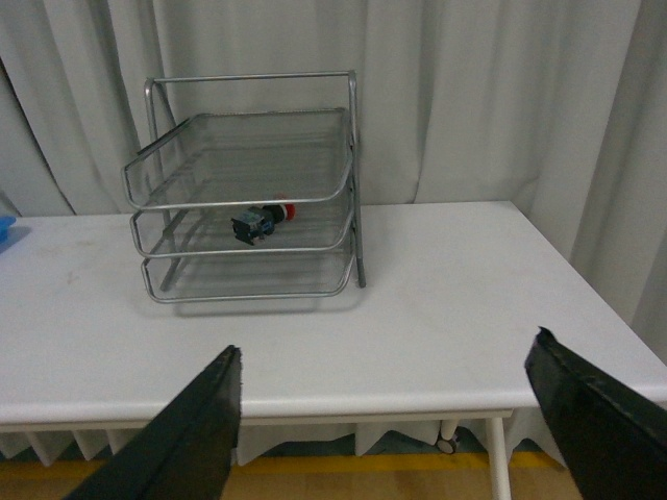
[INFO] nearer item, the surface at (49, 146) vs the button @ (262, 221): The button @ (262, 221)
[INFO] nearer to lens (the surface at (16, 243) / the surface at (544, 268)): The surface at (544, 268)
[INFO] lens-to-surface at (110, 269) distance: 0.63 meters
